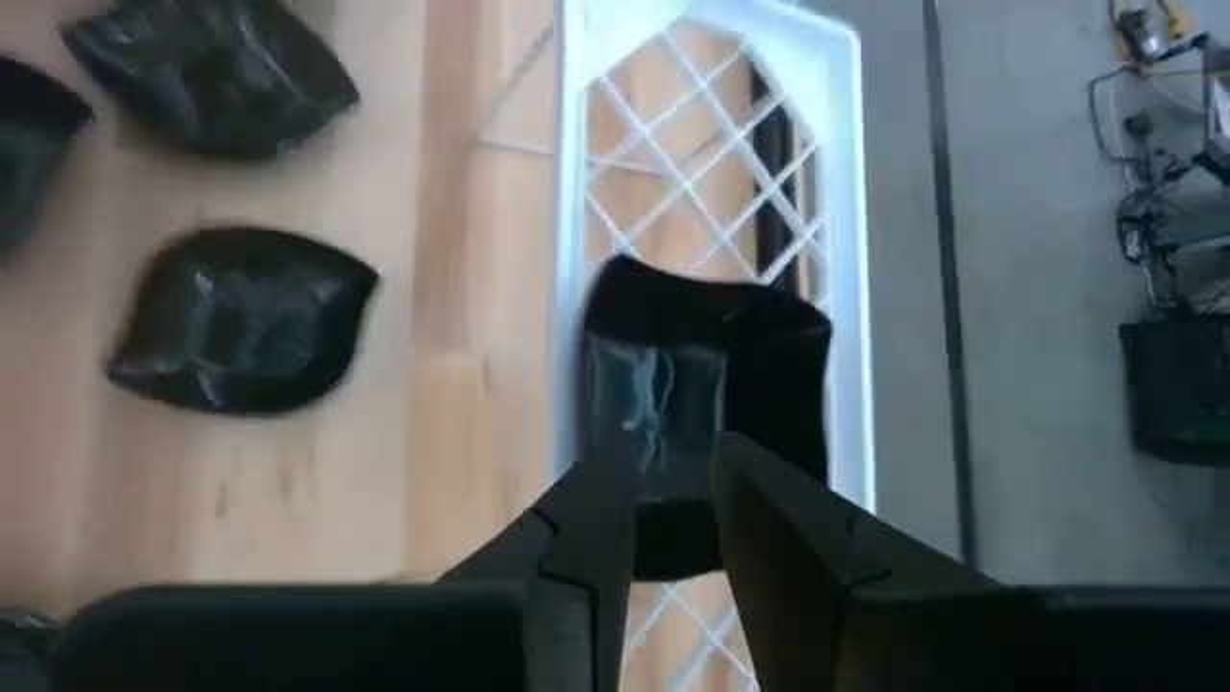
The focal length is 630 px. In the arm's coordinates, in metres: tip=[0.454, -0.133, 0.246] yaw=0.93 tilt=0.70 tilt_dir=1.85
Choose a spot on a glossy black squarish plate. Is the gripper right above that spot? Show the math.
Glossy black squarish plate: at (702, 393)
Going straight down, the gripper lands at: (421, 461)
Gap right in the image ≈ 0.052 m
Gap up in the image ≈ 0.020 m
Image right, in the arm's axes = (cos(yaw), sin(yaw)) = (cos(0.93), sin(0.93)) = (0.598, 0.802)
Image up, in the arm's axes = (-sin(yaw), cos(yaw)) = (-0.802, 0.598)
Move = gap right × image right + gap up × image up = 0.052 × (0.598, 0.802) + 0.020 × (-0.802, 0.598) = (0.015, 0.054) m
Target = tip + move = (0.454, -0.133) + (0.015, 0.054) = (0.469, -0.079) m
Distance to move = √(0.015² + 0.054²) = 0.056 m
Lined up (within 0.02 m)? 0.056 ≥ 0.02, so no
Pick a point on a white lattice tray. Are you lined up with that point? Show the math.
White lattice tray: at (817, 116)
Going straight down, the gripper lands at: (421, 461)
Gap right in the image ≈ 0.119 m
Gap up in the image ≈ 0.137 m
Image right, in the arm's axes = (cos(yaw), sin(yaw)) = (cos(0.93), sin(0.93)) = (0.598, 0.802)
Image up, in the arm's axes = (-sin(yaw), cos(yaw)) = (-0.802, 0.598)
Move = gap right × image right + gap up × image up = 0.119 × (0.598, 0.802) + 0.137 × (-0.802, 0.598) = (-0.039, 0.177) m
Target = tip + move = (0.454, -0.133) + (-0.039, 0.177) = (0.415, 0.044) m
Distance to move = √((-0.039)² + 0.177²) = 0.181 m
Lined up (within 0.02 m)? 0.181 ≥ 0.02, so no
